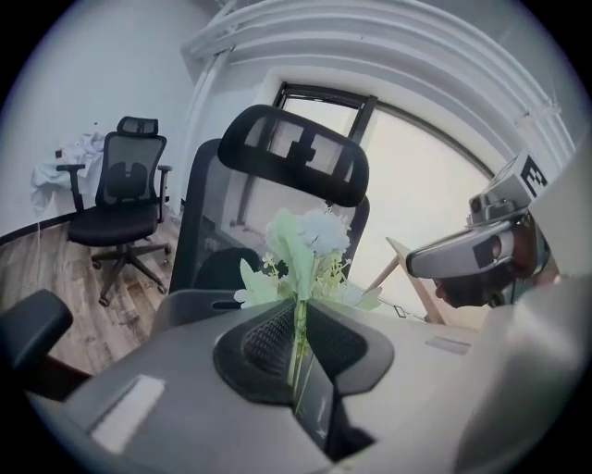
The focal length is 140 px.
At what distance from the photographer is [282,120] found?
26.5 cm

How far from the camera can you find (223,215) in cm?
28.9

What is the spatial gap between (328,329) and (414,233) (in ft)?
4.601

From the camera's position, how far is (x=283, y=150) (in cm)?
29.1

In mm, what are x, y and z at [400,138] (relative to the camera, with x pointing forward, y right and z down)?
(901, 886, -802)

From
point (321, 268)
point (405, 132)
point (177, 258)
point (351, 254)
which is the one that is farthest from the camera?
point (405, 132)

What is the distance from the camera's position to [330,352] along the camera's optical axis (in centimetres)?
7.1

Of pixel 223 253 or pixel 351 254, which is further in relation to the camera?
pixel 351 254

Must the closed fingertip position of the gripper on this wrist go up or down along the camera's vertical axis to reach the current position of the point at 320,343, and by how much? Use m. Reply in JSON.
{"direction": "down", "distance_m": 0.025}

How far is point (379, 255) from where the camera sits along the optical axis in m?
1.186

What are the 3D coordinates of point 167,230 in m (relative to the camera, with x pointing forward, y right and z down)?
(1.141, -1.330, -0.017)

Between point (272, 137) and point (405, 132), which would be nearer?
point (272, 137)

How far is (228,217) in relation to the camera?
0.957 feet

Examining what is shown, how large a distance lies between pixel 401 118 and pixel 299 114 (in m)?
0.949

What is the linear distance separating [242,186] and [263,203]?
6.2 centimetres

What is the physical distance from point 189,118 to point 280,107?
976mm

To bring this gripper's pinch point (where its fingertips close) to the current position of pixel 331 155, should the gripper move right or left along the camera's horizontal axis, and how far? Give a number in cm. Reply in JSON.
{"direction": "right", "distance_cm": 7.6}

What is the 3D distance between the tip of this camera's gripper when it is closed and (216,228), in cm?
25.8

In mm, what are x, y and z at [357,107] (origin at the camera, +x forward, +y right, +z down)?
(902, 519, -1060)

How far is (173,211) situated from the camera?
54.86 inches

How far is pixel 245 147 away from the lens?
0.260m

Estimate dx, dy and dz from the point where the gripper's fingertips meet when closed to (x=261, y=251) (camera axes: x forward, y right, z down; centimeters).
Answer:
(20.1, -8.9, -0.9)

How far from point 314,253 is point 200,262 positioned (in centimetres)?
27.4

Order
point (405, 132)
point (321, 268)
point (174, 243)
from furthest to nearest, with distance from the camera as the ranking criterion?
1. point (174, 243)
2. point (405, 132)
3. point (321, 268)

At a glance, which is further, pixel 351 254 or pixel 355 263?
pixel 355 263

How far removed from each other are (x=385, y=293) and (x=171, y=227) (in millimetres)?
2377

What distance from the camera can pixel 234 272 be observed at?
0.284m
